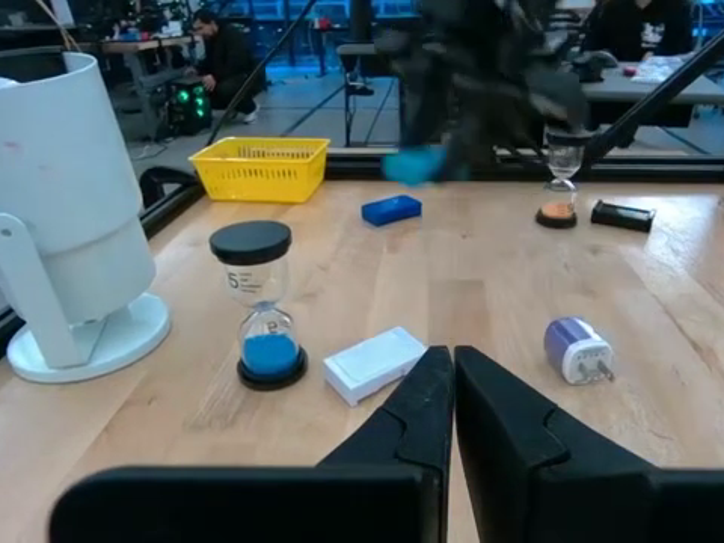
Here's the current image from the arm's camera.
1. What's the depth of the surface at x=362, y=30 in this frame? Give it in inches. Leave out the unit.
40.7
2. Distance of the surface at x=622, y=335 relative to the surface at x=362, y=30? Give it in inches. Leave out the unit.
35.7
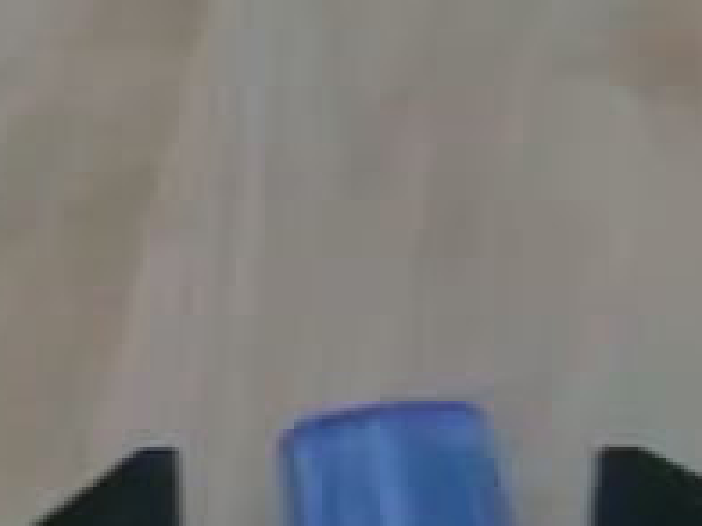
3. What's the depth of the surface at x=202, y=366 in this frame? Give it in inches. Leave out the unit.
7.0
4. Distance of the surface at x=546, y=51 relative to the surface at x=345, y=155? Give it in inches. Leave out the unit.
1.7
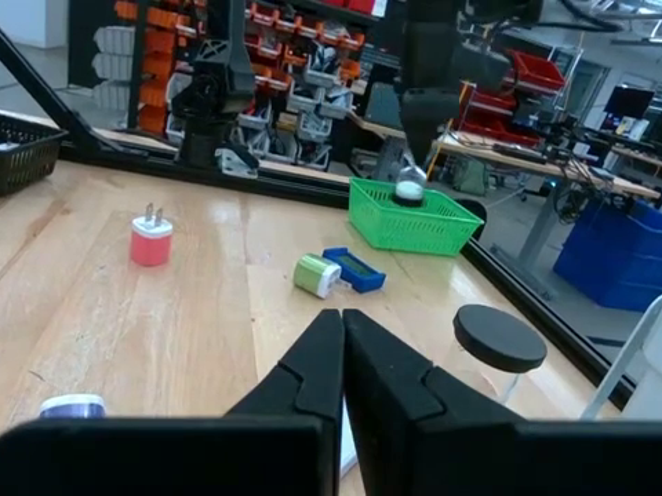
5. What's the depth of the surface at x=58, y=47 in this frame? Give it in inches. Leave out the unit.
144.2
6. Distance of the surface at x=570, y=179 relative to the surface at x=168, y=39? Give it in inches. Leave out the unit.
86.2
